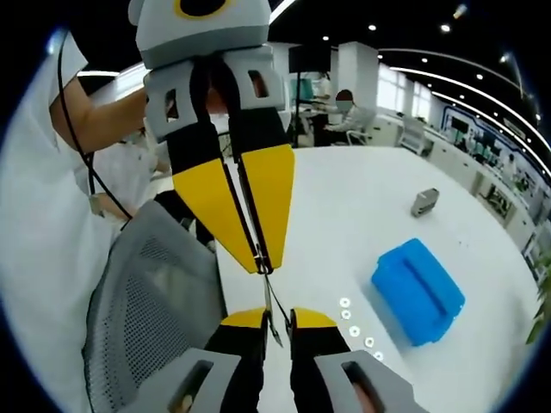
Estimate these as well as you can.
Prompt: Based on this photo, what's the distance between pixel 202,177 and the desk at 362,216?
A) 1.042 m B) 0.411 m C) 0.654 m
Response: B

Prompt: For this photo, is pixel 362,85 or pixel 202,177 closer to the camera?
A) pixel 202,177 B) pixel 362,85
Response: A

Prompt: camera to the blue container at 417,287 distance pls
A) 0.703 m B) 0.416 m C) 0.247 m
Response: C

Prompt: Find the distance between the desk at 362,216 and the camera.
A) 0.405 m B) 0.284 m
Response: A

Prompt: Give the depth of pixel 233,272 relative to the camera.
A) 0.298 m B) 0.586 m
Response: A

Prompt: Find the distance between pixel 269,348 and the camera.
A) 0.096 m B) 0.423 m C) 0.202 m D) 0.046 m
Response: C

